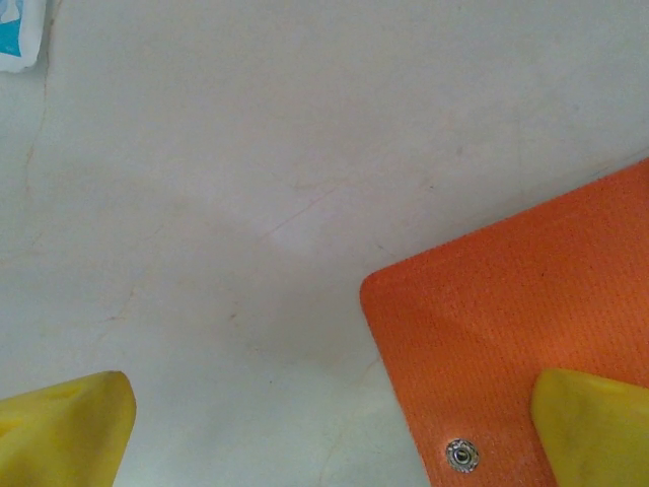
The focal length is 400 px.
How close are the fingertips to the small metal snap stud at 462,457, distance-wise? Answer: The small metal snap stud at 462,457 is 41 mm away.
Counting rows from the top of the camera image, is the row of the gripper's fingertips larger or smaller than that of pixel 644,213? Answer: The row number is larger for the gripper's fingertips.
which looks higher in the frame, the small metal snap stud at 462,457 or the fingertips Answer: In the frame, the fingertips appear higher than the small metal snap stud at 462,457.
